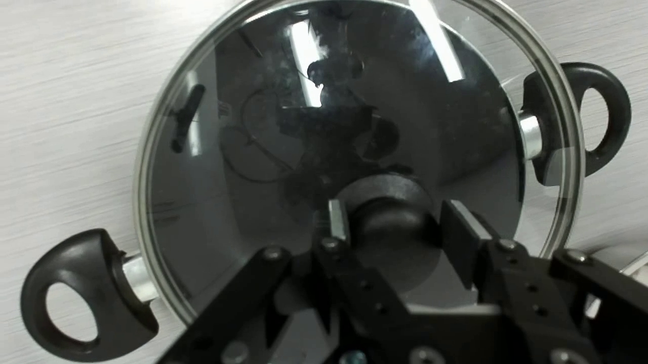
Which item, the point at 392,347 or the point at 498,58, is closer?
the point at 392,347

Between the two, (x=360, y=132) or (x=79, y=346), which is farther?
(x=79, y=346)

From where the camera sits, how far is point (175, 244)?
0.693 feet

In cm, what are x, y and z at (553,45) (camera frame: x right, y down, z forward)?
(20.6, -12.5, 33.7)

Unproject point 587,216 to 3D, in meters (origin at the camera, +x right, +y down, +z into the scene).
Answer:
(0.280, 0.035, 0.397)

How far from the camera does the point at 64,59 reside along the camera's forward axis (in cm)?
29.0

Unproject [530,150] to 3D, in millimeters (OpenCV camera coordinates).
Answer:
(123, -20, 222)

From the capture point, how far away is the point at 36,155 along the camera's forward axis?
11.97 inches

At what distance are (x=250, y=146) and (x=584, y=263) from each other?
157 millimetres

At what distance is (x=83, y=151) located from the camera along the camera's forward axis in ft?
1.013

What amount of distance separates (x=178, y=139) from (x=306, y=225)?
8.5 cm

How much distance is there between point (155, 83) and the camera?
30.4 cm

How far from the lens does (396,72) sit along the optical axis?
0.664ft

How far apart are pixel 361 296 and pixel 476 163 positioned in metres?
0.152

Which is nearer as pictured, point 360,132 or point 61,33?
point 360,132

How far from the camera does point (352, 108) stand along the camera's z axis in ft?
0.668

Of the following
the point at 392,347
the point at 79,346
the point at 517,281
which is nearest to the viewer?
the point at 392,347

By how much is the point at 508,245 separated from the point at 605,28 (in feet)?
1.090

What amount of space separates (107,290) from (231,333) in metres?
0.187

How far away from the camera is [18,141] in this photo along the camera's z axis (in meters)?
0.300

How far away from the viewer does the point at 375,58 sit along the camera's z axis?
0.655 feet

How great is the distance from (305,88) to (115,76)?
0.190 metres

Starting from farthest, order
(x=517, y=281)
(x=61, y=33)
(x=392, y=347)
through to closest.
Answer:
1. (x=61, y=33)
2. (x=517, y=281)
3. (x=392, y=347)
